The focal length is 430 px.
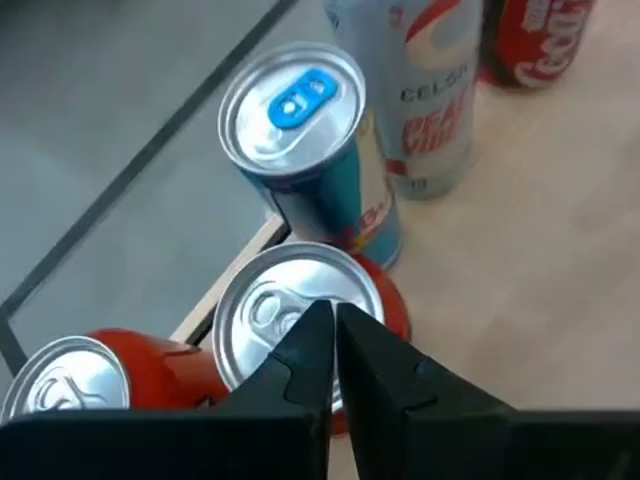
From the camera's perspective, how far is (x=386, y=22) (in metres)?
0.138

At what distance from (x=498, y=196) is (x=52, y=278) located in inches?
60.82

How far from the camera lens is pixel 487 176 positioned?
25.7 centimetres

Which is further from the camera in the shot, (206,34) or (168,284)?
(206,34)

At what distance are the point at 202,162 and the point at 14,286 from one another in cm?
80.3

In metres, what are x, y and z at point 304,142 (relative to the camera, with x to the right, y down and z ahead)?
(-0.005, -0.031, 0.137)

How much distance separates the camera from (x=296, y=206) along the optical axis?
151 mm

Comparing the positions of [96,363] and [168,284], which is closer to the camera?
[96,363]

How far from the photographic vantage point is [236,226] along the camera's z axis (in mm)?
1296

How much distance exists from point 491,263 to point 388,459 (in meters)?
0.194

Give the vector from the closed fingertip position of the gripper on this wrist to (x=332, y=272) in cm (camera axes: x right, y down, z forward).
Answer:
(0.0, -1.0, 2.1)

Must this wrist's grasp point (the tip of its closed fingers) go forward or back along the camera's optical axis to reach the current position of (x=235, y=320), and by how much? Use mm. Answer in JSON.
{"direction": "forward", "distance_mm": 23}

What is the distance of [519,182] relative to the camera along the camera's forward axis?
0.824 ft

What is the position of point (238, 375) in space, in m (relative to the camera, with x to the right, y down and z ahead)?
(-0.024, 0.040, 0.126)

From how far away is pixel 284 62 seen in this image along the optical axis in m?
0.149

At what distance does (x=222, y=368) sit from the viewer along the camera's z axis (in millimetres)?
128

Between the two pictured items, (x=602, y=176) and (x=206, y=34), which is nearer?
(x=602, y=176)

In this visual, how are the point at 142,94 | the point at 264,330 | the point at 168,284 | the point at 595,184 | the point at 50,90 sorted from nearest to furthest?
the point at 264,330 < the point at 595,184 < the point at 168,284 < the point at 142,94 < the point at 50,90

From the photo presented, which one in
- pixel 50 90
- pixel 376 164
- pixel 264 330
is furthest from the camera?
pixel 50 90

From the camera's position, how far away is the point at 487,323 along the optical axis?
0.753ft

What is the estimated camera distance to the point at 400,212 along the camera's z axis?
261 mm

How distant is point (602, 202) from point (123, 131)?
1.625 m

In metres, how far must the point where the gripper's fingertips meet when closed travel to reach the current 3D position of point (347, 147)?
0.055

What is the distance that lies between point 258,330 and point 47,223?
1684 millimetres

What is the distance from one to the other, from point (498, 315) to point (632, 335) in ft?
0.194

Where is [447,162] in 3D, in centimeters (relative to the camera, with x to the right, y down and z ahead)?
(6.4, -4.0, 22.5)

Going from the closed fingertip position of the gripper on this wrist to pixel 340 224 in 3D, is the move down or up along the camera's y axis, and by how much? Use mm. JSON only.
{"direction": "up", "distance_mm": 26}
